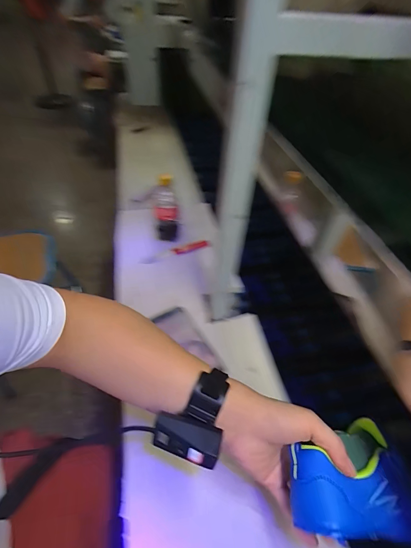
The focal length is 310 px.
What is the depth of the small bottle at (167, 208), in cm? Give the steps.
Endpoints: (161, 176), (171, 241)
Physical size ≈ 15.2 cm
Size in pixels = sqrt((171 - 161)^2 + (241 - 176)^2) = 66 px
Depth = focal length * physical size / size in pixels = 310 * 15.2 / 66 = 71.4 cm
